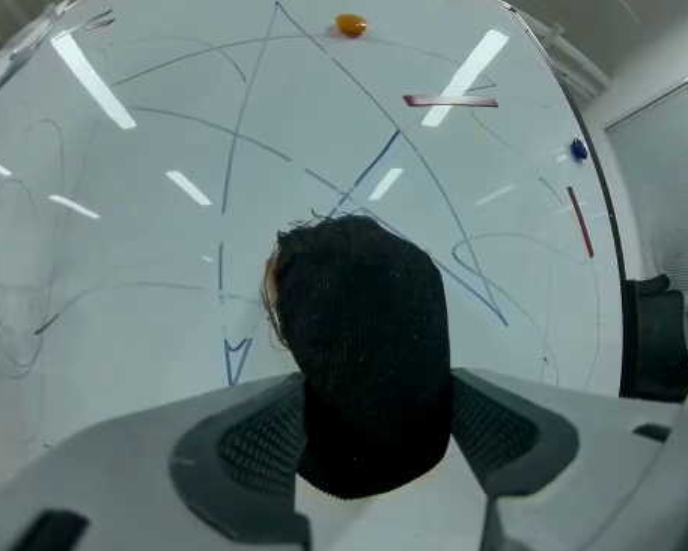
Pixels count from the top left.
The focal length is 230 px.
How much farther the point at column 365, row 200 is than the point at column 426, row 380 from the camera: 0.055 m.
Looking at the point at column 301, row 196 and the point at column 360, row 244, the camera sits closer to the point at column 360, row 244.
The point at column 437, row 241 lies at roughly 0.136 m from the camera.
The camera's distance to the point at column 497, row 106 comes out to 0.156 m.
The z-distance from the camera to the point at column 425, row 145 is 0.141 m.
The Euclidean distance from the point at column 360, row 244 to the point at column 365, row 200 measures 0.056 m.
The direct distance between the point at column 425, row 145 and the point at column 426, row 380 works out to 0.150 m.
